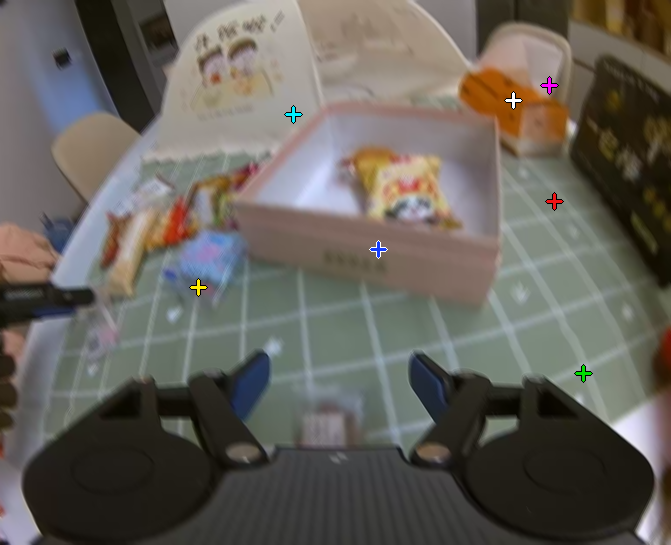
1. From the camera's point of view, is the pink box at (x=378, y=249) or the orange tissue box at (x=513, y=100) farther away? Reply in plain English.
It would be the orange tissue box.
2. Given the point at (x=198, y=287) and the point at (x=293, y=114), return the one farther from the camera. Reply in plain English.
My answer is the point at (x=293, y=114).
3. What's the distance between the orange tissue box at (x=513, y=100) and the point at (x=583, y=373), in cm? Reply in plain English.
That's roughly 31.8 centimeters.
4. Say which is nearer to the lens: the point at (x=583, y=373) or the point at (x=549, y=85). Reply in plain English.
Closer: the point at (x=583, y=373)
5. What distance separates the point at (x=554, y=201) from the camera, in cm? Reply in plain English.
The camera is 27.9 centimeters from the point at (x=554, y=201).
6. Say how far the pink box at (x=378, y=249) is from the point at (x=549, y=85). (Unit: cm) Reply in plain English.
My estimate is 32.5 centimeters.
